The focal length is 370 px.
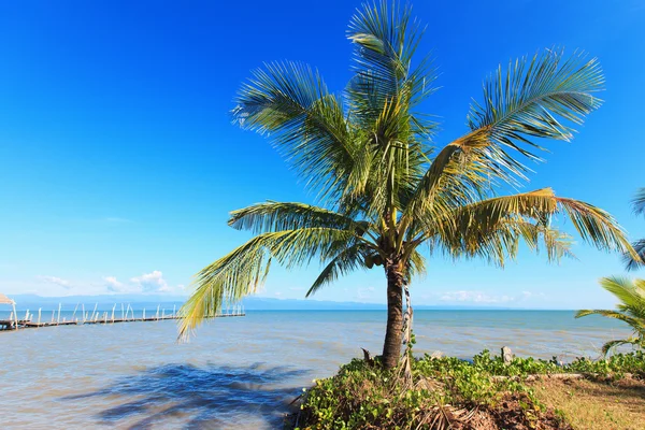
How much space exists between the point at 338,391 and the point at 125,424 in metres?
5.21

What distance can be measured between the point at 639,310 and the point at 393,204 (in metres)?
6.54

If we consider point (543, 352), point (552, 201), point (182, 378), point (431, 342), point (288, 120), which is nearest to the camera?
point (552, 201)

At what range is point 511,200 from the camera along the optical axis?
19.2 feet

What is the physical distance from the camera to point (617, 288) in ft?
28.7

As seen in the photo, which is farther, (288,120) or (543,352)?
(543,352)

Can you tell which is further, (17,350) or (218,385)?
(17,350)

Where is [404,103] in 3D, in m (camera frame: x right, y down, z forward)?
(1.55, -2.10, 6.90)

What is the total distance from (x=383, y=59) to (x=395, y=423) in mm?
6083

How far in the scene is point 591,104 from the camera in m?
5.15

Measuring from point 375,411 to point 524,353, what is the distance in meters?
18.3

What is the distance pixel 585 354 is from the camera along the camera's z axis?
65.4 feet

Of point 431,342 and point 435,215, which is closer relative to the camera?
point 435,215

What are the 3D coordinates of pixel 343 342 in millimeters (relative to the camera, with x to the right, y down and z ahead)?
(1526, 9276, 26641)

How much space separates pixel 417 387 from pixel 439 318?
70727 millimetres

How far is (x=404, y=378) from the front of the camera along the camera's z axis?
6160mm

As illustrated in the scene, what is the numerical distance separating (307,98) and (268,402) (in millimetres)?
8172

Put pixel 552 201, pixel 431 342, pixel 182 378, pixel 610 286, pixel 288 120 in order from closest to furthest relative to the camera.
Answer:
pixel 552 201, pixel 288 120, pixel 610 286, pixel 182 378, pixel 431 342

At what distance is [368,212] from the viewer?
7.42m

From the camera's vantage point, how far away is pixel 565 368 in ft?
30.3

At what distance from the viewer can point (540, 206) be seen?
5551 mm

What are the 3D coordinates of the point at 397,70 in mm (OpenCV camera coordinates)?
(1375, -2661, 6734)

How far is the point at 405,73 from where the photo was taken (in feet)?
22.4
